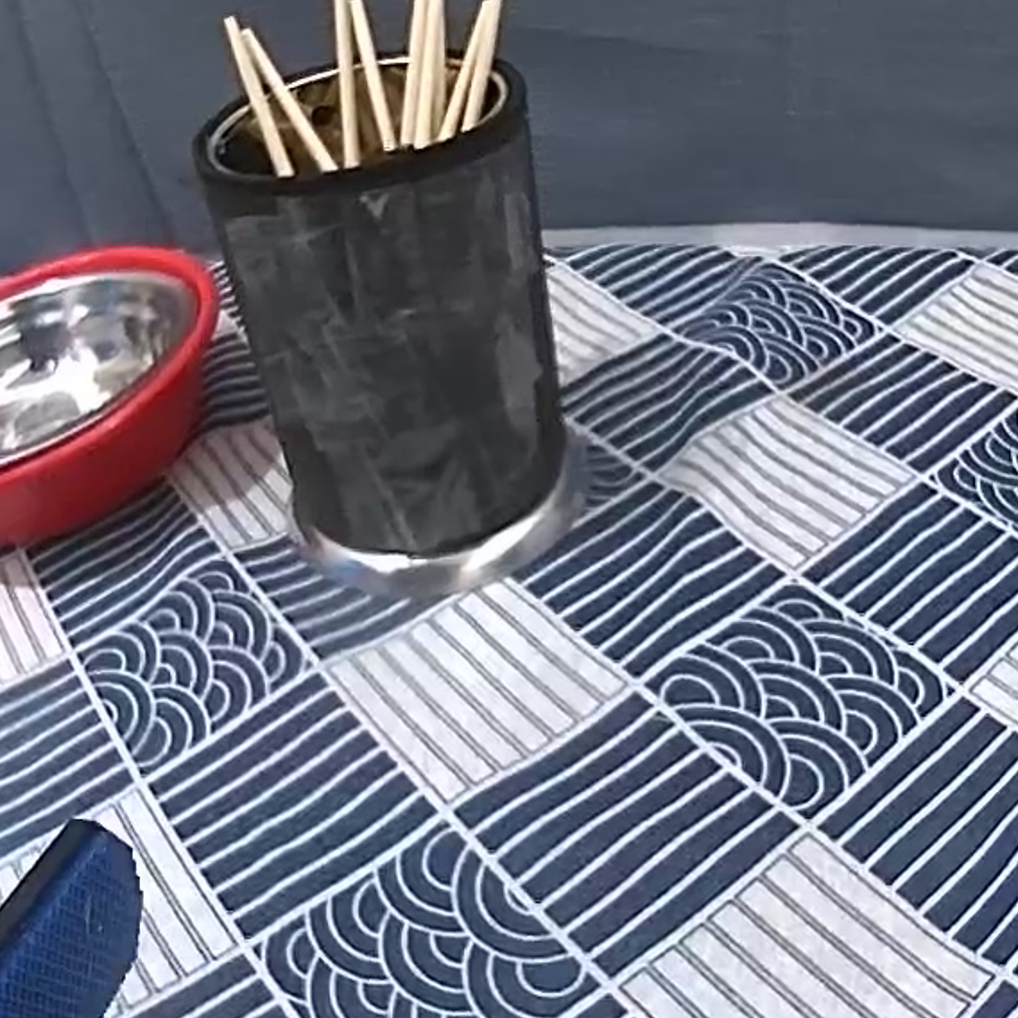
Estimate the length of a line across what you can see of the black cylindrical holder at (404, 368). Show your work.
Actual size ≈ 9.6 cm
Edge pixels: (255, 356), (549, 318)
Apparent size = √((549 - 255)² + (356 - 318)²) = 296 px
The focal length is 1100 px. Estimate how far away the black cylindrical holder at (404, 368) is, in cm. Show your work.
Distance = focal length · actual size / apparent size = 1100 · 9.6 / 296 = 35.7 cm
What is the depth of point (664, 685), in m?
0.35
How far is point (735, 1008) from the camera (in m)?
0.27
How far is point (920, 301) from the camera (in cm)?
50.0
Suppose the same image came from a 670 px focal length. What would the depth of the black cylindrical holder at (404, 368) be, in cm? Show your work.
Distance = focal length · actual size / apparent size = 670 · 9.6 / 296 = 21.7 cm
